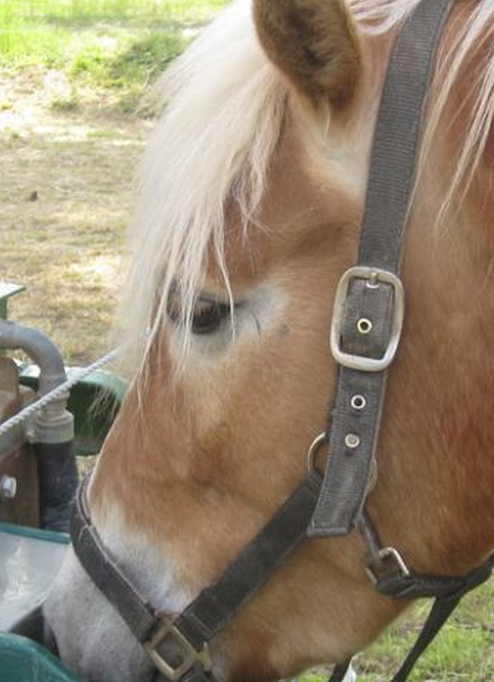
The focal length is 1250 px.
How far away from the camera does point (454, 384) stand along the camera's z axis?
4.05ft

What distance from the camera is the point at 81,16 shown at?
40.2 feet

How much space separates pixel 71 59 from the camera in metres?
10.3

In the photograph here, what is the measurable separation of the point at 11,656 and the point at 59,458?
0.55 m

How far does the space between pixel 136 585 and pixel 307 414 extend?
287 millimetres

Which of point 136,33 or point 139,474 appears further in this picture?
point 136,33

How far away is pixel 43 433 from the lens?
6.39ft

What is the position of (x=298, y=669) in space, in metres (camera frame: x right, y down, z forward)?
(0.06, 0.37, 1.43)

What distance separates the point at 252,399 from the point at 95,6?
1209 cm

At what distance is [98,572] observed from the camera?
4.52 feet

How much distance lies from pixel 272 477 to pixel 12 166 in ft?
22.7

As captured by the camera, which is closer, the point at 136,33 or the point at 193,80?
the point at 193,80

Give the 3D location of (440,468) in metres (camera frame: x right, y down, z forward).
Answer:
(0.20, 0.13, 1.27)

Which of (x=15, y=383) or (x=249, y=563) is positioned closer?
(x=249, y=563)

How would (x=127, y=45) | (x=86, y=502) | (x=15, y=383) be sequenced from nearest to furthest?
(x=86, y=502), (x=15, y=383), (x=127, y=45)

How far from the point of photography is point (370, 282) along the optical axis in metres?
1.19

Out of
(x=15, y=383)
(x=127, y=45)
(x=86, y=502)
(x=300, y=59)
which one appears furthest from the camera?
(x=127, y=45)

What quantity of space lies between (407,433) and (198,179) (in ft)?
1.09

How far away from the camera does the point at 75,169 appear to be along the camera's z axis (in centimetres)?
779

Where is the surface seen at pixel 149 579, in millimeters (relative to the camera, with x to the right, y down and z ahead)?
(-106, 259, 1359)

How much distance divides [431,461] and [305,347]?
0.57 ft

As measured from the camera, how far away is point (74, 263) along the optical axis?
18.9 ft

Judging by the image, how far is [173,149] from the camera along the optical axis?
51.8 inches
